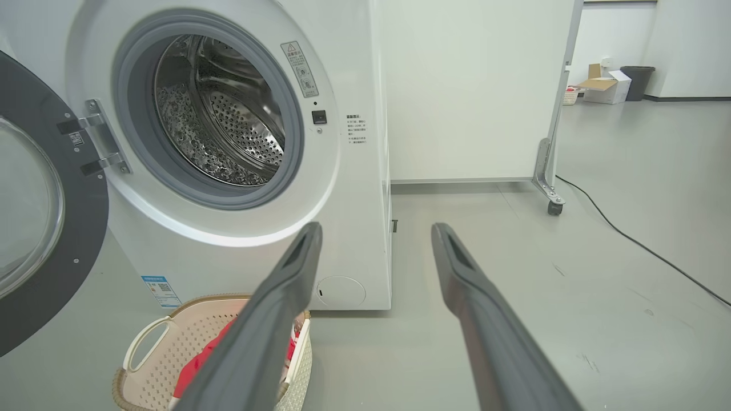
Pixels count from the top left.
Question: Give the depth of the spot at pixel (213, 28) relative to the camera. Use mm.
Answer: 392

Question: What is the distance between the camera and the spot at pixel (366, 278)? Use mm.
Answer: 603

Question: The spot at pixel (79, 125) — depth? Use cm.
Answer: 44.9

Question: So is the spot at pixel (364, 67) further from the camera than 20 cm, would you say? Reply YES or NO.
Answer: YES

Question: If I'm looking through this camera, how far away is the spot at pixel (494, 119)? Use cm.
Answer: 99.8

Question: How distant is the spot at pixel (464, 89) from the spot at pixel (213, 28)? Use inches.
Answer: 32.3

